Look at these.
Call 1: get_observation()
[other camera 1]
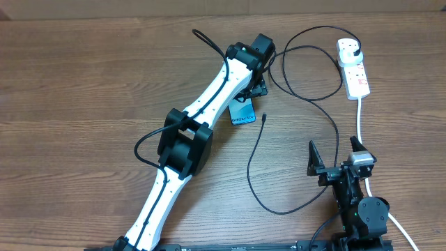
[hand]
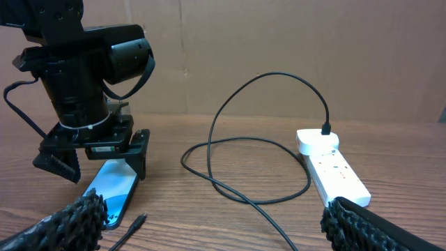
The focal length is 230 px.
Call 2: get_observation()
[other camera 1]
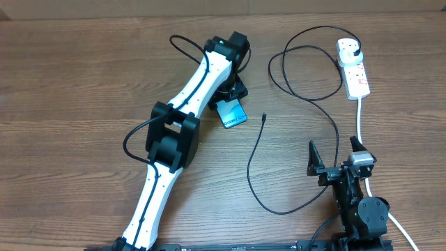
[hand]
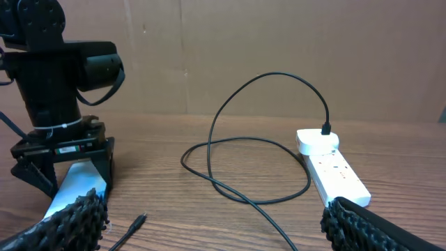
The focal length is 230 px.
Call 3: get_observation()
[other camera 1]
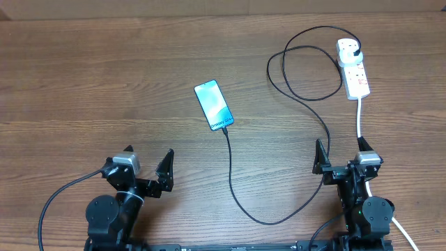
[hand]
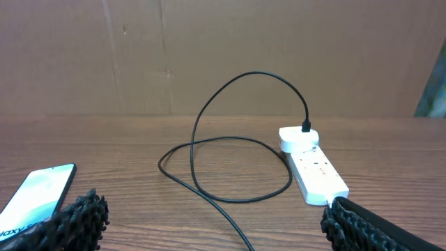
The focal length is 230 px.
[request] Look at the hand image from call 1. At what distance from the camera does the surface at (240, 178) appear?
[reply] 38.8 centimetres.
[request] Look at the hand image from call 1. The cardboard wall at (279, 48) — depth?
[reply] 54.9 centimetres.
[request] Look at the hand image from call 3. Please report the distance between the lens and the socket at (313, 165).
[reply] 38.2 centimetres.
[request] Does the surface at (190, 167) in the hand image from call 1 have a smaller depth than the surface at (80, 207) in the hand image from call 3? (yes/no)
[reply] No.
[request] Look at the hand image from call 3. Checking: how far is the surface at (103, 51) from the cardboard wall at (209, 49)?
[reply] 28.4 centimetres.
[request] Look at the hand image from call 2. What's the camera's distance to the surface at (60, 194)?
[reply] 31.7 centimetres.
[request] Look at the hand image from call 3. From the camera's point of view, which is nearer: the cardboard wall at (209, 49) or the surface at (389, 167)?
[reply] The surface at (389, 167).
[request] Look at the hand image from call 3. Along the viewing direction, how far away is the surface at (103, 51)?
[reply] 59.4 centimetres.
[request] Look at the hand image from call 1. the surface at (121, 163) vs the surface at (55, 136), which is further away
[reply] The surface at (121, 163).
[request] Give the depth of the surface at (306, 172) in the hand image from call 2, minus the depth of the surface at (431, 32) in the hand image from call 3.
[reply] -13.7 centimetres.
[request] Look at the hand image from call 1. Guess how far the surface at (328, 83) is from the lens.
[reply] 57.0 centimetres.
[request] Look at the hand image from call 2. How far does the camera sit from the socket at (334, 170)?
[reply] 35.9 centimetres.
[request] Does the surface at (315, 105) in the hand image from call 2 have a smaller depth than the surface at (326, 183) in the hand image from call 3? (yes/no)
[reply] No.
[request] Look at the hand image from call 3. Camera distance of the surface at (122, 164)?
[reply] 43.9 centimetres.
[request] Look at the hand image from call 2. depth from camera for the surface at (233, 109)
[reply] 63.1 centimetres.
